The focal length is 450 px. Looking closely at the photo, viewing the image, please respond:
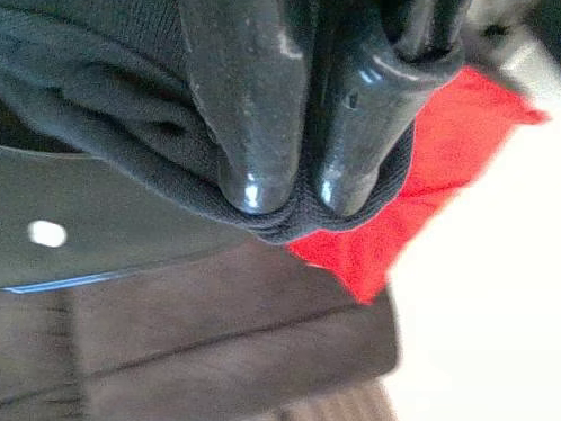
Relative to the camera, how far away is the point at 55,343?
0.86 m

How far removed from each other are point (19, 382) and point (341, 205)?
3.166 feet

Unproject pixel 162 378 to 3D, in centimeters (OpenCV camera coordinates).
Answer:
(-24.0, 34.3, 89.6)

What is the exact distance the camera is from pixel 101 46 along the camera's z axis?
99 millimetres

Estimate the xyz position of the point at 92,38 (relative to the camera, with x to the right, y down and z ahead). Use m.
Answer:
(-0.041, -0.038, 0.099)

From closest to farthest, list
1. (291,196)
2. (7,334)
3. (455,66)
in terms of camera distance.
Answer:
(455,66)
(291,196)
(7,334)

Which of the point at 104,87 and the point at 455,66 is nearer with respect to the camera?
the point at 455,66

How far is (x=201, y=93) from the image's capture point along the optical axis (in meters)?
0.07

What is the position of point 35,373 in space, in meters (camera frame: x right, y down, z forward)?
(-0.475, 0.316, 0.844)

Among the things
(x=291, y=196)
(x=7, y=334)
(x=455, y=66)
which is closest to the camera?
(x=455, y=66)

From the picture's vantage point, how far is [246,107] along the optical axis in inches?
2.43

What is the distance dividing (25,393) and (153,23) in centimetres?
96.5

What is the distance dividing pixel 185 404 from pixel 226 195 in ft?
3.05

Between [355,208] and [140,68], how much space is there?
0.06 m

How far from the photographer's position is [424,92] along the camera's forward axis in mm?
62

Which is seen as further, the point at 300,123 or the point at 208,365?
the point at 208,365

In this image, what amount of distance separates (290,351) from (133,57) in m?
0.97

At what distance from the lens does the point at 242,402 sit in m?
0.95

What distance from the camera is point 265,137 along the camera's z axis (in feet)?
0.21

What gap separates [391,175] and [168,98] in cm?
5.1

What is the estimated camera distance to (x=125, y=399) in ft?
2.87

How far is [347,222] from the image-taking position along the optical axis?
0.10 m

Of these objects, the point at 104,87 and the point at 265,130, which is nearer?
the point at 265,130
